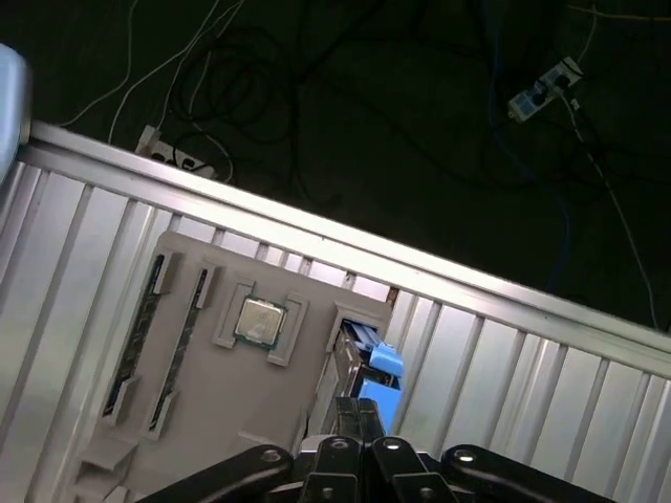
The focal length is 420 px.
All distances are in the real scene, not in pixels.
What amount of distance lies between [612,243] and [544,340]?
106.3 cm

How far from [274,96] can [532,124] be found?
0.758 m

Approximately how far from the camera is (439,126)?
3.943ft

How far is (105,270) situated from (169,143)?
0.946 m

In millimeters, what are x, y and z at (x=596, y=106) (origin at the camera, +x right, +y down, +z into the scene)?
(766, -444, 1206)

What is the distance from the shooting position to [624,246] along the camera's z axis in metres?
1.214

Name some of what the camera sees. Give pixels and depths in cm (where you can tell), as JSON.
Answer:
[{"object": "ribbed aluminium table", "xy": [503, 389], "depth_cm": 36.5}, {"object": "pale grey moulded parts tray", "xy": [263, 402], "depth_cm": 35.1}, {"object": "disk", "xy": [355, 333]}, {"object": "square silver processor chip", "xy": [259, 322], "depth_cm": 34.0}]

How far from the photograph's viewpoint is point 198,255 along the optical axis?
0.351m

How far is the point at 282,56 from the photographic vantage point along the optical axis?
1.203 metres

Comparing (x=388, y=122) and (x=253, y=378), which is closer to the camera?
(x=253, y=378)

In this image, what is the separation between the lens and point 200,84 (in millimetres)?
1202

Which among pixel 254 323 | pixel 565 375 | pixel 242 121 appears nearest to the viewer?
pixel 254 323

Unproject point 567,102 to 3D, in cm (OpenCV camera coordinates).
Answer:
(68.2, -45.5, 120.5)

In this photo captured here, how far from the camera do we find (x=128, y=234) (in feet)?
1.170

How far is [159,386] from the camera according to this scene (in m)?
0.322

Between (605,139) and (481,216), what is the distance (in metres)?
0.435

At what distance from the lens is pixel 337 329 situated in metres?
0.316

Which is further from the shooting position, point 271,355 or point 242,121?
point 242,121
